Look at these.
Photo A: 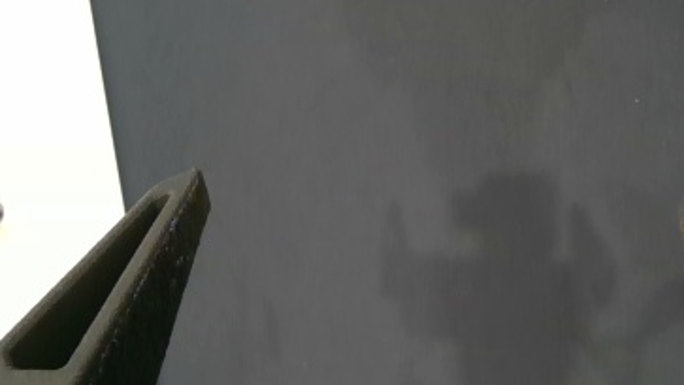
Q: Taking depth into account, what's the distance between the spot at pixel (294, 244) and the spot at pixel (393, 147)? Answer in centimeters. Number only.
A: 8.5
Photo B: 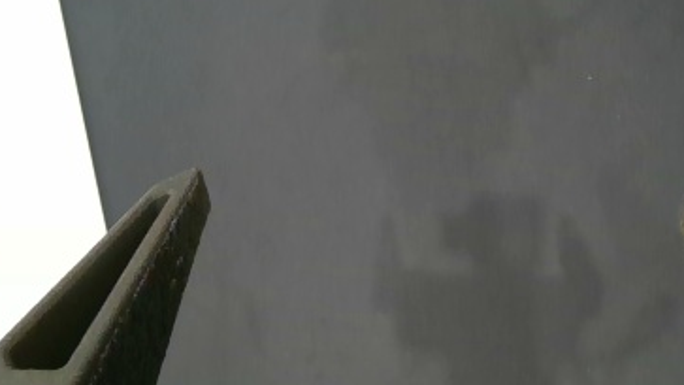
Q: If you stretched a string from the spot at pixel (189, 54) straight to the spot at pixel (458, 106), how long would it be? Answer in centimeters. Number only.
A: 17.3
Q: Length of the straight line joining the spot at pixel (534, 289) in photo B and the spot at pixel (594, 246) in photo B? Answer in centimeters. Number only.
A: 4.3
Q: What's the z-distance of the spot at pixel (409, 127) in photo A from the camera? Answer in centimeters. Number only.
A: 35.7
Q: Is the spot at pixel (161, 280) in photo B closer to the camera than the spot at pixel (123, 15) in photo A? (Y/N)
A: Y.
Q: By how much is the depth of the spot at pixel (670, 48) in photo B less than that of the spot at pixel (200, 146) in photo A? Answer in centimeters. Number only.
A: 5.6
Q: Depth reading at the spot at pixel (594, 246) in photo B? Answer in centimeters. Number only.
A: 34.7
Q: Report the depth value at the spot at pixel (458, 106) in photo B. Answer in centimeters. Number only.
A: 36.2
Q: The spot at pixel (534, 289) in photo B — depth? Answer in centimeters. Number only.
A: 35.6
